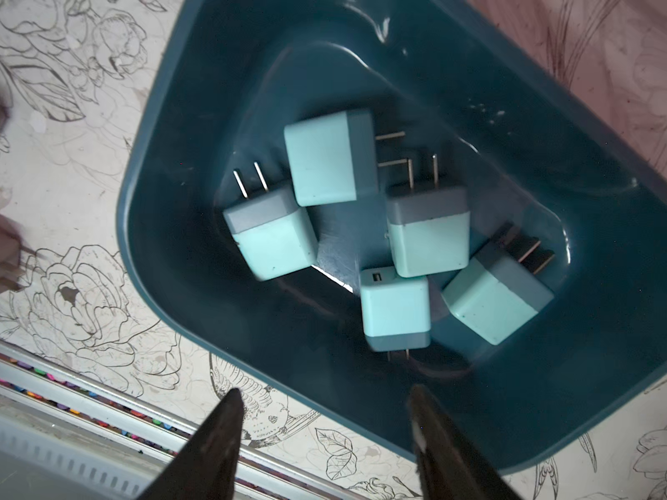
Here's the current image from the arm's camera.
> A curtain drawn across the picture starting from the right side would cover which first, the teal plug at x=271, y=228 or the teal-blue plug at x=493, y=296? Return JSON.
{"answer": "the teal-blue plug"}
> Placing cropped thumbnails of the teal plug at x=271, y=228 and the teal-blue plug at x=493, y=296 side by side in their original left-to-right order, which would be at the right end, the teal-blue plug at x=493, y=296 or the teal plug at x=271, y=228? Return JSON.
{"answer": "the teal-blue plug"}
